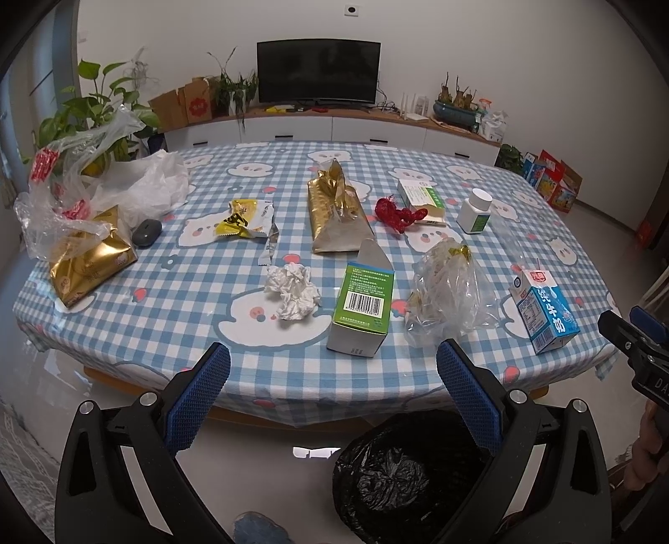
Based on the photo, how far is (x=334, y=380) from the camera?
22.1cm

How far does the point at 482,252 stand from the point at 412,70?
60.13 inches

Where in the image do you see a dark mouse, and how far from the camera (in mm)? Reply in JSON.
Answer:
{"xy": [146, 231], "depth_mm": 319}

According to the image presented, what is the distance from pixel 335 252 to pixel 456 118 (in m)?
1.571

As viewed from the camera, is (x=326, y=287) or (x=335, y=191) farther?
(x=335, y=191)

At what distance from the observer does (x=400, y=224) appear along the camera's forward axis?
35.5 centimetres

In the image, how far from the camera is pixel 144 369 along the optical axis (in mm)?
207

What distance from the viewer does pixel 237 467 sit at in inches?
18.82

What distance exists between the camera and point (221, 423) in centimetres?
55.1

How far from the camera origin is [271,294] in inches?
11.13

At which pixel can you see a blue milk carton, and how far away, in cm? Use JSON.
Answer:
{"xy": [545, 310], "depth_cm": 22.8}

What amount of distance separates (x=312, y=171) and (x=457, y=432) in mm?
584

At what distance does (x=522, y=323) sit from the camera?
0.266m

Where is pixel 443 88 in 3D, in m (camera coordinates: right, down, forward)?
(0.722, -1.206, 1.234)

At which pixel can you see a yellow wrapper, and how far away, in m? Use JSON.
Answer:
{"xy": [244, 218], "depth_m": 0.367}

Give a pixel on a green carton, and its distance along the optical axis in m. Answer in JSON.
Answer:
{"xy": [362, 306], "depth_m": 0.219}

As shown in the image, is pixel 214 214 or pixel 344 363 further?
pixel 214 214

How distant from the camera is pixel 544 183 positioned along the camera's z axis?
1529 mm

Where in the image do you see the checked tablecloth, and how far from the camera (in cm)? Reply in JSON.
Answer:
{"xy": [175, 310], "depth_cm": 25.8}

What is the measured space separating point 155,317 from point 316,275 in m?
0.204

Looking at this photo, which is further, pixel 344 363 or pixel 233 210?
pixel 233 210

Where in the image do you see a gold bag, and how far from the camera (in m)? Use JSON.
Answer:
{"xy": [336, 216], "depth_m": 0.287}

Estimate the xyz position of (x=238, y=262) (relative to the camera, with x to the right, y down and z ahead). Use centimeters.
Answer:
(-11.8, -1.6, 31.3)
